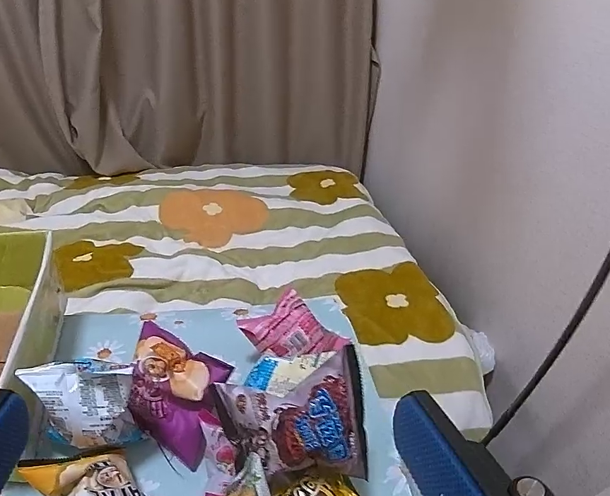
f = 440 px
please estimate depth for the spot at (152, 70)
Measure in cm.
The depth is 138.4 cm.
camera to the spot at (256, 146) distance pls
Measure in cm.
Roughly 163.1 cm.
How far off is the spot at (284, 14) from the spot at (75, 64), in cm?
About 76.7 cm, straight-line.
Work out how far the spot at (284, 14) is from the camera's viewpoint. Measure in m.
The depth is 1.426 m.
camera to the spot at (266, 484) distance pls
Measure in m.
Estimated at 0.316 m.
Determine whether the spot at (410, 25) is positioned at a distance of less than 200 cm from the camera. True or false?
True.
